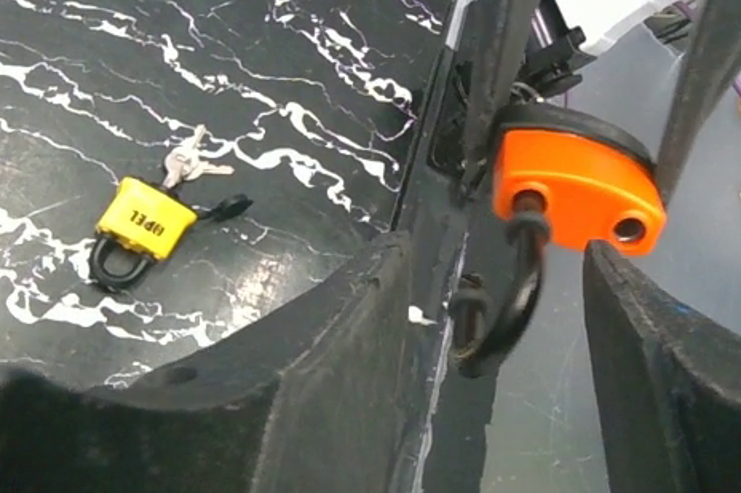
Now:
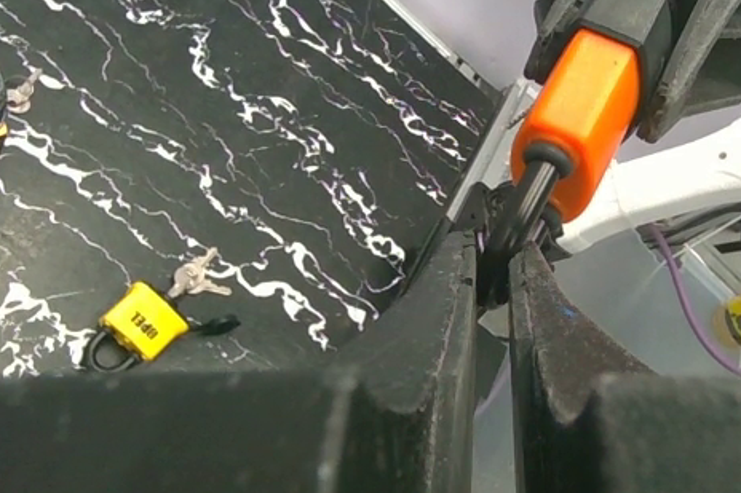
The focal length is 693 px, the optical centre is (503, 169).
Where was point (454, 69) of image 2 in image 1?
out of view
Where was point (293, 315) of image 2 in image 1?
[306, 181]
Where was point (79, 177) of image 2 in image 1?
[21, 75]
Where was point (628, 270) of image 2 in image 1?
[645, 70]
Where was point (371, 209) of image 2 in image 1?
[363, 52]
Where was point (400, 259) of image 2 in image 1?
[407, 100]
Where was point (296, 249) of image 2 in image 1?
[292, 110]
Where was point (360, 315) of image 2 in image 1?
[378, 167]
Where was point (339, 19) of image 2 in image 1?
out of view
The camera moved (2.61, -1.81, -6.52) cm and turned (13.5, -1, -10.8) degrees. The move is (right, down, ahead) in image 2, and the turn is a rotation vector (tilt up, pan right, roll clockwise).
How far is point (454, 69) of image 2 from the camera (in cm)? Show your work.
Match in image 1: out of view, so can't triangulate
Depth ≈ 85.3 cm
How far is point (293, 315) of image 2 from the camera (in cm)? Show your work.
Match in image 1: (306, 181)
Lens distortion: small
Without the rotation = (306, 181) rotated by (-13.5, 1, 10.8) degrees = (300, 309)
Disparity in x = 300 - 293 = 7 px, too small to triangulate
Depth ≈ 58.4 cm
